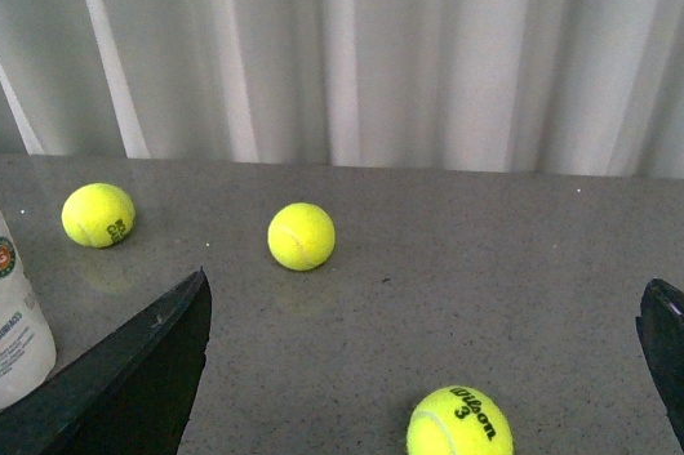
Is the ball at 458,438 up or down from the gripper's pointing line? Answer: down
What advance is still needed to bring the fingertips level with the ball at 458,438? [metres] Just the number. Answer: 0.108
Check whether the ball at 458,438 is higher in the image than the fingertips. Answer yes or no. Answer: no
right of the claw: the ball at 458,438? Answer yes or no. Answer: yes
